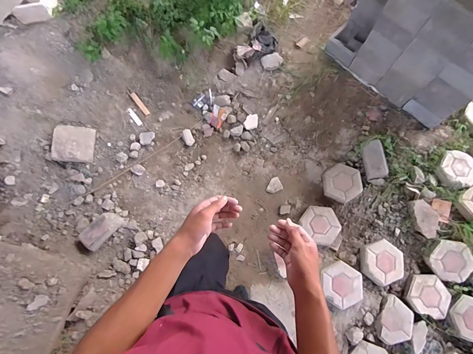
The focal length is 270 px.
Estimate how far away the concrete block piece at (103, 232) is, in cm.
140.5
